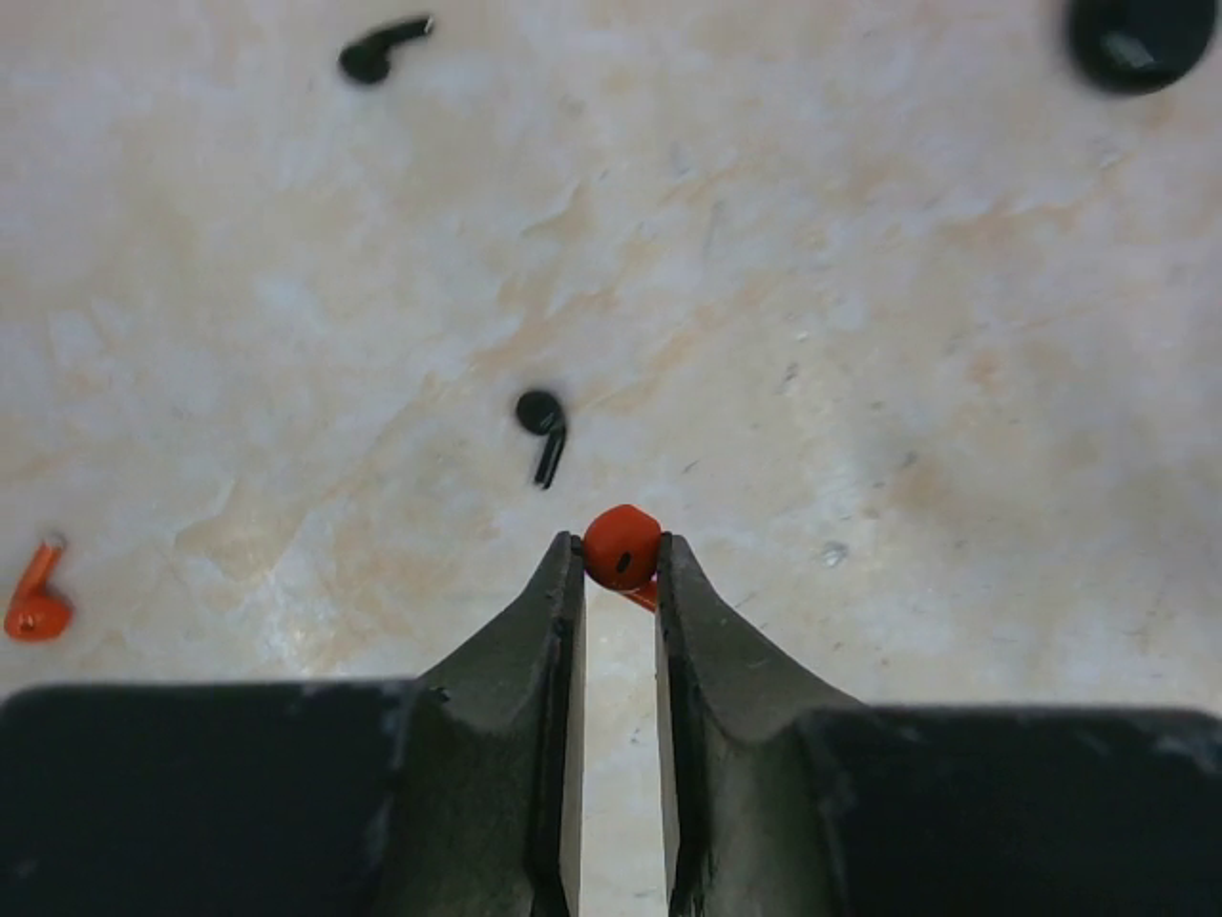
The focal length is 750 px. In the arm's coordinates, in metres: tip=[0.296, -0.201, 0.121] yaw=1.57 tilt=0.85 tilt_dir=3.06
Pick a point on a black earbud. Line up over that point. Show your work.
Black earbud: at (541, 415)
Spot straight below the gripper: (625, 555)
Error right in the picture ≈ -0.019 m
Error up in the picture ≈ 0.031 m
Picture right, in the arm's axes = (cos(yaw), sin(yaw)) = (cos(1.57), sin(1.57)) = (0.001, 1.000)
Picture up, in the arm's axes = (-sin(yaw), cos(yaw)) = (-1.000, 0.001)
Move = error right * picture right + error up * picture up = -0.019 * (0.001, 1.000) + 0.031 * (-1.000, 0.001) = (-0.031, -0.019) m
Goal = tip + move = (0.296, -0.201) + (-0.031, -0.019) = (0.265, -0.220) m
Length of the move = sqrt((-0.031)^2 + (-0.019)^2) = 0.036 m
Lined up already (within 0.02 m)? 0.036 >= 0.02, so no
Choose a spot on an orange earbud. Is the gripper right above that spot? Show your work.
Orange earbud: at (41, 616)
Spot straight below the gripper: (625, 555)
Error right in the picture ≈ -0.176 m
Error up in the picture ≈ -0.030 m
Picture right, in the arm's axes = (cos(yaw), sin(yaw)) = (cos(1.57), sin(1.57)) = (0.001, 1.000)
Picture up, in the arm's axes = (-sin(yaw), cos(yaw)) = (-1.000, 0.001)
Move = error right * picture right + error up * picture up = -0.176 * (0.001, 1.000) + (-0.030) * (-1.000, 0.001) = (0.030, -0.176) m
Goal = tip + move = (0.296, -0.201) + (0.030, -0.176) = (0.326, -0.377) m
Length of the move = sqrt(0.030^2 + (-0.176)^2) = 0.179 m
Lined up (within 0.02 m)? 0.179 >= 0.02, so no
